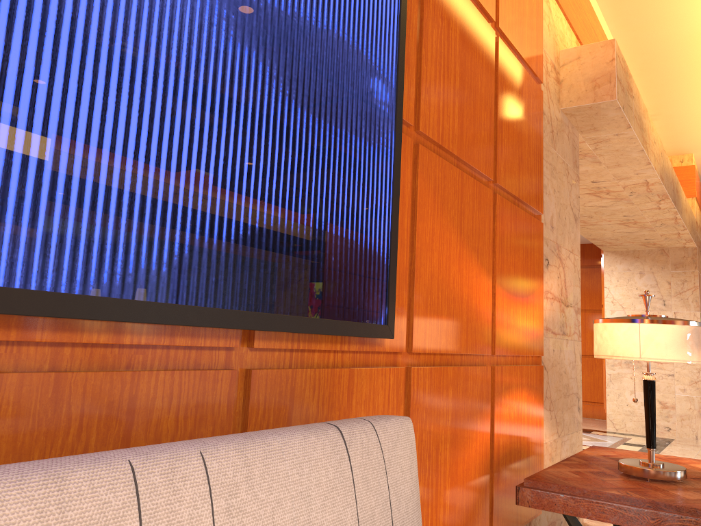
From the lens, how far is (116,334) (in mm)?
1128

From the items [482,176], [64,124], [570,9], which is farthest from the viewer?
[570,9]

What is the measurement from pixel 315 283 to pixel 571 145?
333cm

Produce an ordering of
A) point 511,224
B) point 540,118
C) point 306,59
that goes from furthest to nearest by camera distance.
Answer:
1. point 540,118
2. point 511,224
3. point 306,59

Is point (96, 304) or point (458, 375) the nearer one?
point (96, 304)

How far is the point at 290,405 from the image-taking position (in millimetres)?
1534

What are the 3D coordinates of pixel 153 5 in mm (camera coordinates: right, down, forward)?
(-381, -451, 1172)

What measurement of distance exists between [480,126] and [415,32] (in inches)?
25.7

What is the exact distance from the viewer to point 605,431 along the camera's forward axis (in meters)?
8.89

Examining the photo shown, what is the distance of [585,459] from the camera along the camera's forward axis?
9.72ft

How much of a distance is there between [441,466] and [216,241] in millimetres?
1407

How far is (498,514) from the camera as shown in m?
2.67

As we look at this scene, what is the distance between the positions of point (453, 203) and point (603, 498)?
1.25 meters

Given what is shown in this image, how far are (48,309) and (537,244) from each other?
9.29 feet

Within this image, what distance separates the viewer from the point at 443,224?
2.35 metres

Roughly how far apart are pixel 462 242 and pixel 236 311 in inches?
54.5

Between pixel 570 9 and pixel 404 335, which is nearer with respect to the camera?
pixel 404 335

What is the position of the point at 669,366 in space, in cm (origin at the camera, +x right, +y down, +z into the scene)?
(467, 187, 887)

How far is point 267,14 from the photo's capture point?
4.77ft

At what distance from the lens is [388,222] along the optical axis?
6.20 ft

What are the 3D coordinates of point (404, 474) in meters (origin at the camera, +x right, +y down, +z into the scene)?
(0.13, 0.56, 1.43)

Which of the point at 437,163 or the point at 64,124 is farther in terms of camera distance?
the point at 437,163

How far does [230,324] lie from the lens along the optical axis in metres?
1.29
